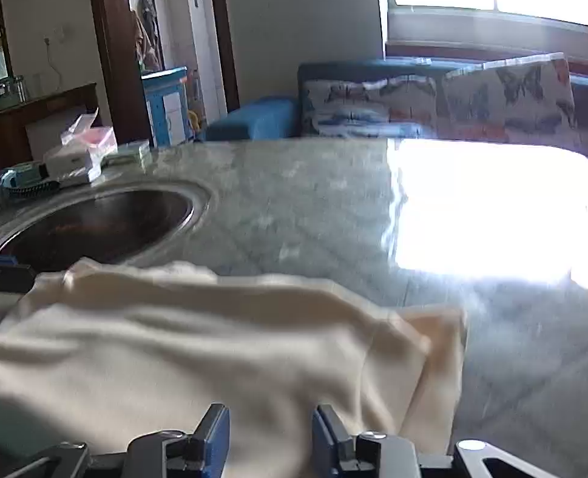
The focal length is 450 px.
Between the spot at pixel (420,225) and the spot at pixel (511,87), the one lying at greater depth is the spot at pixel (511,87).
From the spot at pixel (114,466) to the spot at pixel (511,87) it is 206cm.
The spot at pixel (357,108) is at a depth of 191cm.
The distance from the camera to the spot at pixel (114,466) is 8cm.
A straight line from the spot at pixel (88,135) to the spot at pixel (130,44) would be 221cm long.
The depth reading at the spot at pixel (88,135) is 69cm.
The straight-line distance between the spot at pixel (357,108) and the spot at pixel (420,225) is 165cm.
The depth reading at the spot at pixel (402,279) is 29cm.
